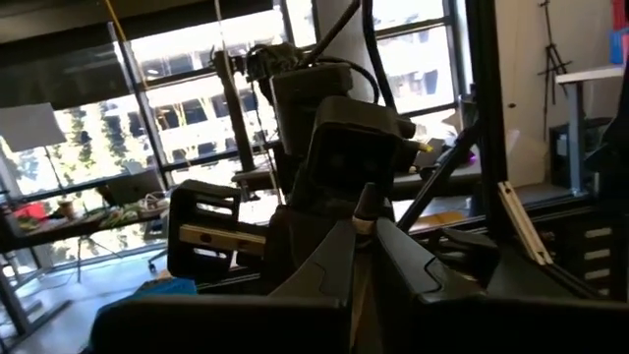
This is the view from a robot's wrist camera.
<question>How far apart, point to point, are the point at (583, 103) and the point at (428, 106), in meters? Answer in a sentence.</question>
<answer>Between the point at (583, 103) and the point at (428, 106), the distance is 1.259m.</answer>
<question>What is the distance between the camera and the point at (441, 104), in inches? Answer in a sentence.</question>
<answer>The estimated depth of the point at (441, 104) from the camera is 125.0in.</answer>
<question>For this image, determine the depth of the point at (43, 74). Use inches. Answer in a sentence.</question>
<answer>Looking through the camera, the point at (43, 74) is about 110.1in away.</answer>
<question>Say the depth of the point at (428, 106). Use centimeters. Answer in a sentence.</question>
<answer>Looking through the camera, the point at (428, 106) is about 317.3cm away.</answer>
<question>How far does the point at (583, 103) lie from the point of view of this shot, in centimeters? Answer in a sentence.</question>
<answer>The camera is separated from the point at (583, 103) by 214.8cm.</answer>
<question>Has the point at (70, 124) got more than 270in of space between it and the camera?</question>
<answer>No.</answer>
